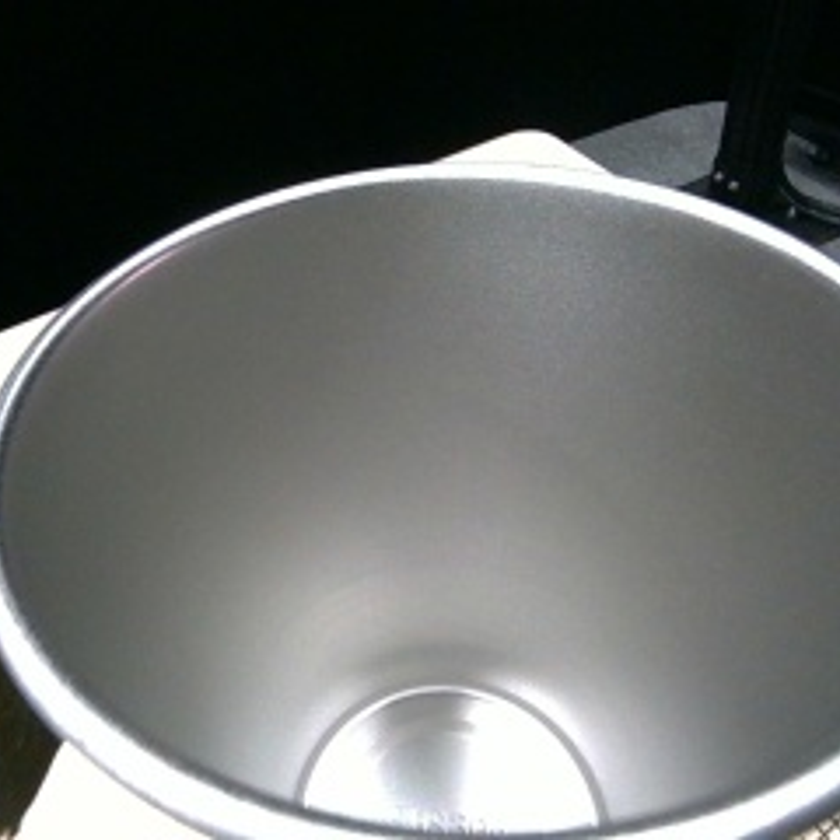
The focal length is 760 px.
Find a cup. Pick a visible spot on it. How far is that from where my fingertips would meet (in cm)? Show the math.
Where the fingertips would meet: pixel (412, 464), depth ~ 11.2 cm
Cup: pixel (484, 526), depth ~ 11.1 cm
Ahead = object depth - fingertip depth = 11.1 - 11.2 = -0.1 cm
Right of the fingertips ~ 1.0 cm
Down from the fingertips ~ 0.9 cm
Distance = sqrt(ahead**2 + right**2 + down**2) = sqrt((-0.1)**2 + 1.0**2 + 0.9**2) = 1.3 cm
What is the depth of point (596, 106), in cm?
138.8
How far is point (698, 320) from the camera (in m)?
0.09
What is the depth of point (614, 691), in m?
0.10
